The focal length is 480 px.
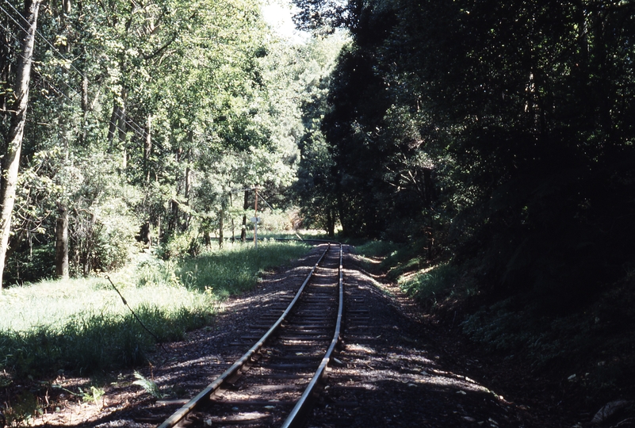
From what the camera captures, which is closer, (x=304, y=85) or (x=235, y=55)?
(x=235, y=55)

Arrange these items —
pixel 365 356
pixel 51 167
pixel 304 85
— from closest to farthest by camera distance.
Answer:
pixel 365 356, pixel 51 167, pixel 304 85

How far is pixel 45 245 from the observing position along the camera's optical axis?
2244 centimetres

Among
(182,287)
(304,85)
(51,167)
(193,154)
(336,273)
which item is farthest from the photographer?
(304,85)

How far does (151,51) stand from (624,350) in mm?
18051

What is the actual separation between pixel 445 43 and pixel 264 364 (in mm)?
6716

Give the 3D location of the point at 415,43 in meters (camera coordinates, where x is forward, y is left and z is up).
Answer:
(10.29, -2.08, 3.64)

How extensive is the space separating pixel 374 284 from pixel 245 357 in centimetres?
1107

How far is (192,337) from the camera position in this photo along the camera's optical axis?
930 centimetres

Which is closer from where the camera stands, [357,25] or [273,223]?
[357,25]

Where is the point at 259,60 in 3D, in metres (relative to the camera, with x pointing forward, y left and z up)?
(25.42, 3.04, 8.07)

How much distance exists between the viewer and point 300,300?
12.9 meters

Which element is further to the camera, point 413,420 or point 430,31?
point 430,31

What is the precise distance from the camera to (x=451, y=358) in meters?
8.56

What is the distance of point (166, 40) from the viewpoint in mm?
19625

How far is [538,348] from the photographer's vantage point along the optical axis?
776 cm

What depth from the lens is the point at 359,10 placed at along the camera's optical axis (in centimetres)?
2322

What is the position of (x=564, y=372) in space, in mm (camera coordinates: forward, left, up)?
(6875, -3518, -2250)

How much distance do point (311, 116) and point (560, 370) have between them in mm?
59076

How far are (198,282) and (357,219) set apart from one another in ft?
121

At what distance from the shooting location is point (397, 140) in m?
20.4

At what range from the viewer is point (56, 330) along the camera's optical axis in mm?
8492

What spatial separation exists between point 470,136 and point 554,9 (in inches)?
102
